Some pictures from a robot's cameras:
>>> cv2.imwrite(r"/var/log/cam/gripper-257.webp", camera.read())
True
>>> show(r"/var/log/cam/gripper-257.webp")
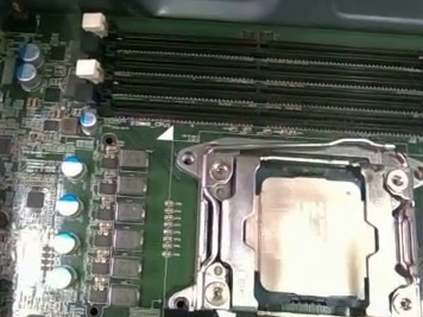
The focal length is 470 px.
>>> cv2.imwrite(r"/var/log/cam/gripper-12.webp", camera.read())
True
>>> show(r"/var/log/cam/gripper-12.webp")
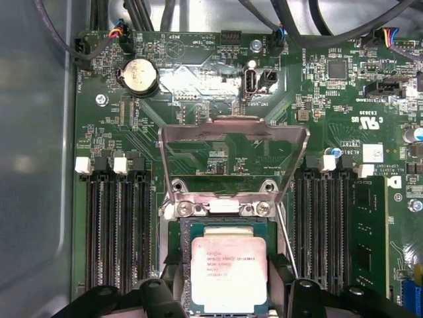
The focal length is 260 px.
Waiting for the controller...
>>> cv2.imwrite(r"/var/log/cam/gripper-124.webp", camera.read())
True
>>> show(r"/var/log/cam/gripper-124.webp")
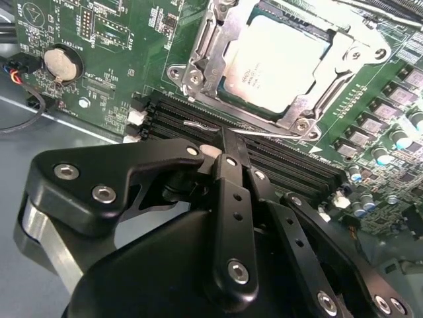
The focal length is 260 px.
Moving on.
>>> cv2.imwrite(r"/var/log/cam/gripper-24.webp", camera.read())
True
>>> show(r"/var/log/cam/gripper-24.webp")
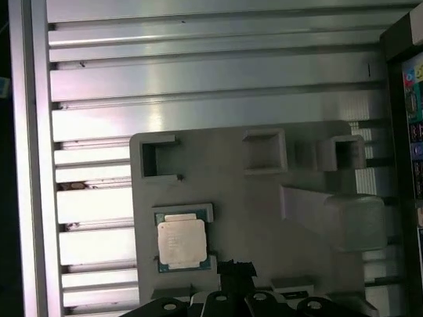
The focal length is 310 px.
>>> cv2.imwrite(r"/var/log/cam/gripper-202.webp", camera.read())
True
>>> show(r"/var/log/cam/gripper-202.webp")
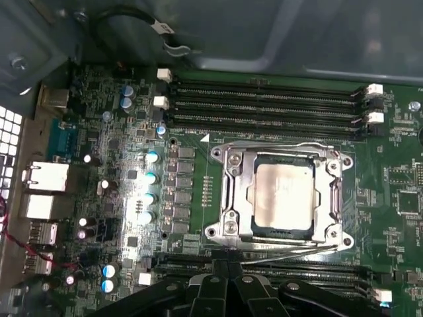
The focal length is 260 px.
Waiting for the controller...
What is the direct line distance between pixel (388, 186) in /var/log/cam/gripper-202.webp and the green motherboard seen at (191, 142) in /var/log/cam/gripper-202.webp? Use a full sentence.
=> Measured in 3D, the distance from pixel (388, 186) in /var/log/cam/gripper-202.webp to the green motherboard seen at (191, 142) in /var/log/cam/gripper-202.webp is 14.8cm.
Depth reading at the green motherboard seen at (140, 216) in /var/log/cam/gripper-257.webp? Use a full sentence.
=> The estimated depth of the green motherboard seen at (140, 216) in /var/log/cam/gripper-257.webp from the camera is 17.9cm.
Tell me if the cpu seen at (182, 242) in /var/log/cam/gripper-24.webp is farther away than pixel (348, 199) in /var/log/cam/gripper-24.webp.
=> Yes.
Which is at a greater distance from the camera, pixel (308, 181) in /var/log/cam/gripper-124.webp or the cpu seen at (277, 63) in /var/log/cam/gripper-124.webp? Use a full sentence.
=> Checking pixel (308, 181) in /var/log/cam/gripper-124.webp against the cpu seen at (277, 63) in /var/log/cam/gripper-124.webp, the farther from the camera turns out to be pixel (308, 181) in /var/log/cam/gripper-124.webp.
